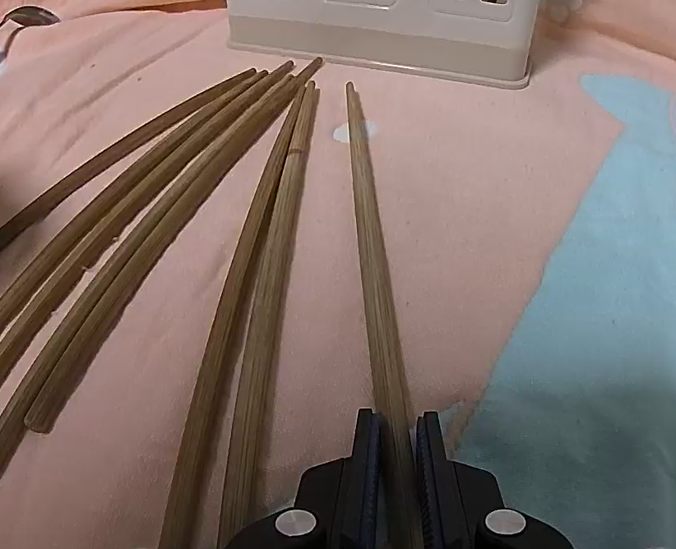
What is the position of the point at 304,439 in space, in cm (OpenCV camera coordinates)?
(-0.9, 4.2, 12.6)

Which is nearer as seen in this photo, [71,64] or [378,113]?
[378,113]

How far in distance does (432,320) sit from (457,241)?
0.04 meters

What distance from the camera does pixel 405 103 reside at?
9.49 inches

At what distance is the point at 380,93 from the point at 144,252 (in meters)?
0.15

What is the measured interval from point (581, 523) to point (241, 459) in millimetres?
88

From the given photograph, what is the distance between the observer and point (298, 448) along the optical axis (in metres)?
0.12

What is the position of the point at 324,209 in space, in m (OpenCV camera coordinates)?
(-0.005, -0.024, 0.187)

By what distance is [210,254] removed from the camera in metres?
0.17

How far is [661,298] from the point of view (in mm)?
152

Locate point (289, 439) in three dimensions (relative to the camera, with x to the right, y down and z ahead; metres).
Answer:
(-0.013, 0.042, 0.126)

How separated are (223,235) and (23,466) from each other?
10.4 centimetres

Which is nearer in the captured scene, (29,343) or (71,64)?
(29,343)

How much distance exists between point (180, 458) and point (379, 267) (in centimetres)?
8.6

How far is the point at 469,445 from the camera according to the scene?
0.401ft

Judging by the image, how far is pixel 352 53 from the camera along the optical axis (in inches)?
10.74

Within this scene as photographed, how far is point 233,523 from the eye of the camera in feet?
0.36

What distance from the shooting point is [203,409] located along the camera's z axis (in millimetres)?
130

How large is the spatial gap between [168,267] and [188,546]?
9.5 cm

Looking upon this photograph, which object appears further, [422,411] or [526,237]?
[526,237]

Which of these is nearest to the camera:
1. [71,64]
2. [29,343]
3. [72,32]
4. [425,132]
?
[29,343]

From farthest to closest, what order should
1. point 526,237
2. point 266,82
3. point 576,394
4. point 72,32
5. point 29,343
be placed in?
1. point 72,32
2. point 266,82
3. point 526,237
4. point 29,343
5. point 576,394

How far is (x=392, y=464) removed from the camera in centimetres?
11.8
